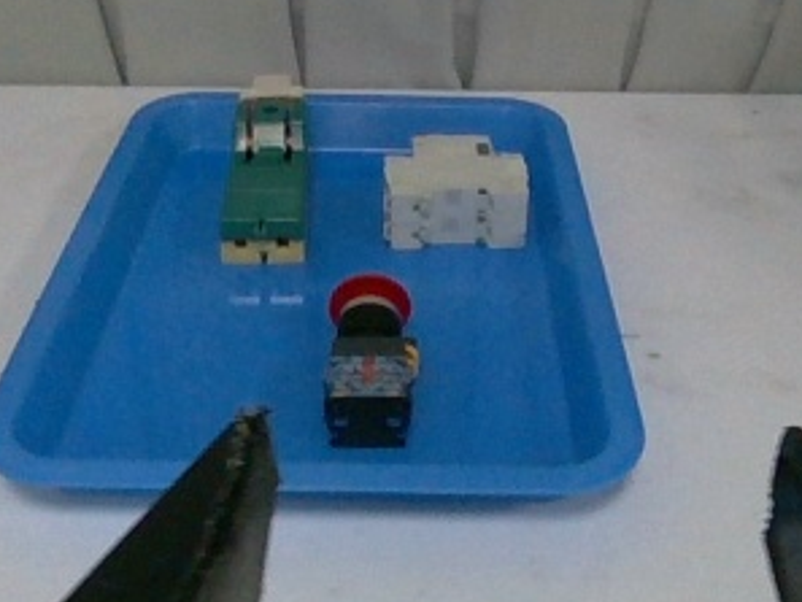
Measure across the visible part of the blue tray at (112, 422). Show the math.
Physical size: about 26.8 cm
Opposite edges: (43, 292), (610, 299)
Size in the image = sqrt((610 - 43)^2 + (299 - 292)^2) = 567 px
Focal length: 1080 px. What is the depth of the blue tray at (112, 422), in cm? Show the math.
Distance = focal length * physical size / size in the image = 1080 * 26.8 / 567 = 51.0 cm
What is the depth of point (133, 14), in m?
0.726
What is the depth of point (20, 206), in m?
0.629
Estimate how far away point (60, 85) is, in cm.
76.3
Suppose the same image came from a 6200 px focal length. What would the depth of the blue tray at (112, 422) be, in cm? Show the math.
Distance = focal length * physical size / size in the image = 6200 * 26.8 / 567 = 293.1 cm
